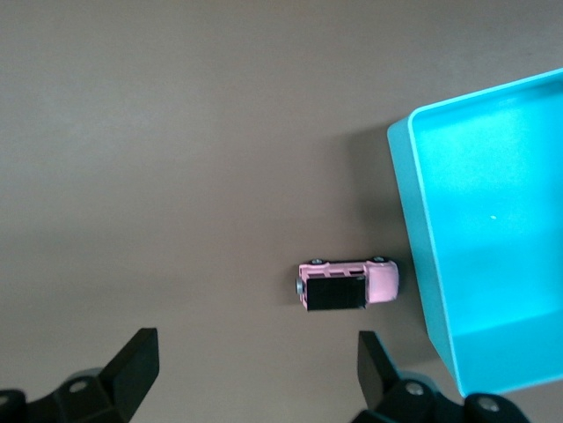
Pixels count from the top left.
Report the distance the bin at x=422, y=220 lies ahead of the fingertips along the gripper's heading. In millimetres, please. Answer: 198 millimetres
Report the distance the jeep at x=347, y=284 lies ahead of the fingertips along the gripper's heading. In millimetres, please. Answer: 233 millimetres
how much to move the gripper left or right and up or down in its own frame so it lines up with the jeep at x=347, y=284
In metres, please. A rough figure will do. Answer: 0.09 metres right / 0.05 metres down
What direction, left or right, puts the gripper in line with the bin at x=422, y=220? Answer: Right
